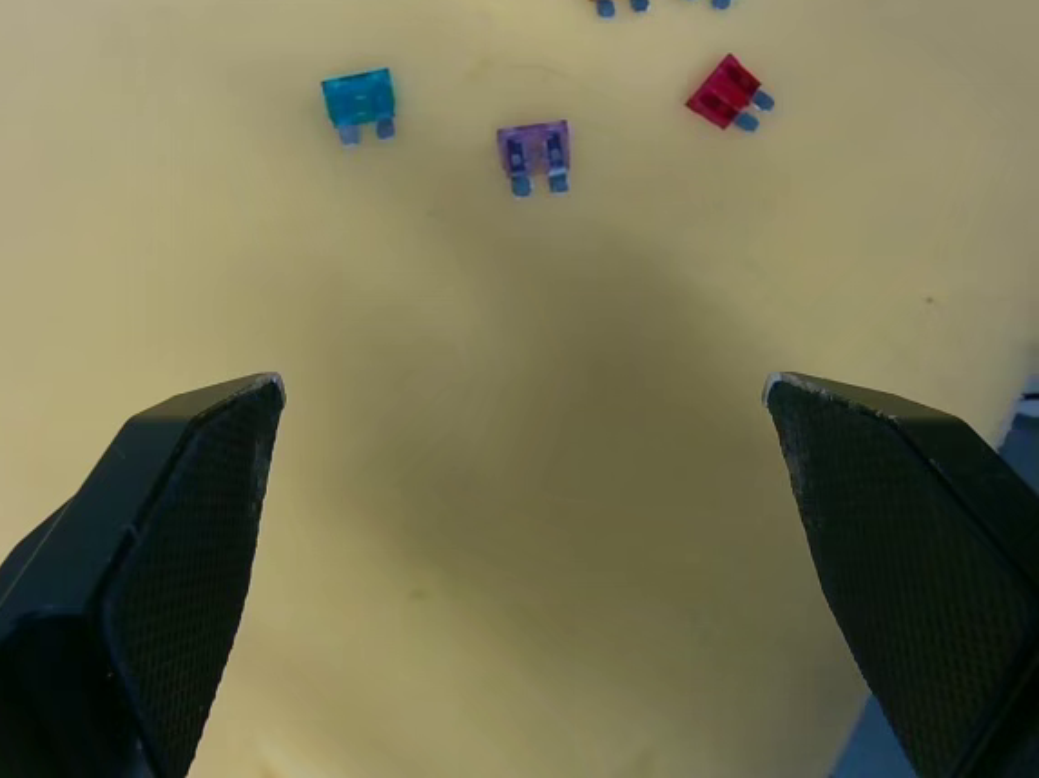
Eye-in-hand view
Query: What does the red fuse @ (731, 89) measure across?
(A) 4 centimeters
(B) 2 centimeters
Result: (B)
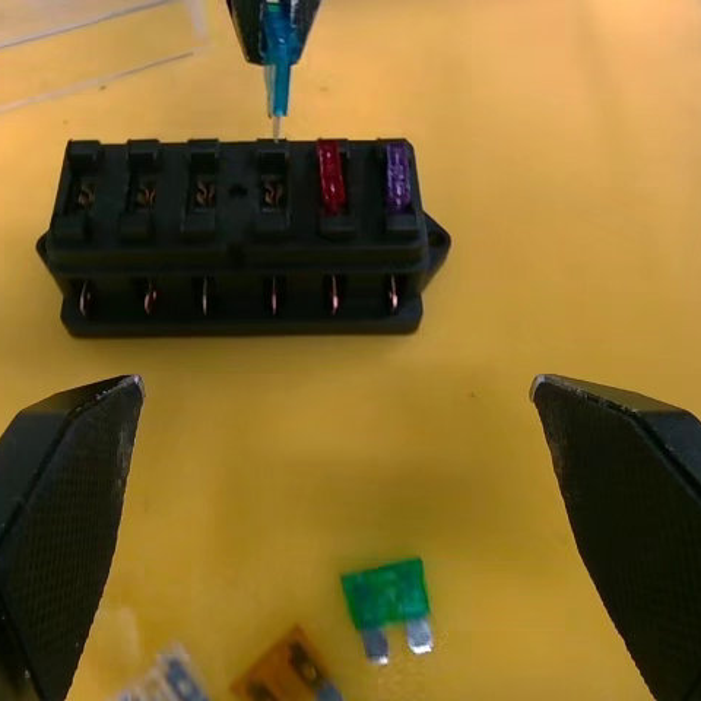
Query: What does the black fuse box measure across?
(A) 7 centimeters
(B) 5 centimeters
Result: (B)
